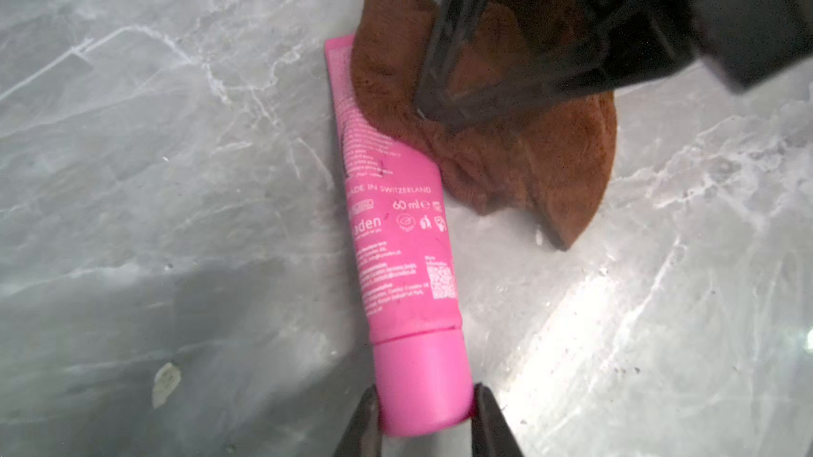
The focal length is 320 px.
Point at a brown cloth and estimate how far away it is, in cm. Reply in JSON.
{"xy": [534, 160], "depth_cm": 12.2}
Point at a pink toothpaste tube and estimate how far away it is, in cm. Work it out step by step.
Pixel: (393, 182)
Edges: (353, 240), (446, 226)
Size in pixels = sqrt((446 - 353)^2 + (240 - 226)^2) = 94 px
Real size: about 3.2 cm
Distance from the camera = focal length * real size / size in pixels = 320 * 3.2 / 94 = 10.9 cm
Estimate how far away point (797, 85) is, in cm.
16.0
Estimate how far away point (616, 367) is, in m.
0.122
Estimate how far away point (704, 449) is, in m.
0.117
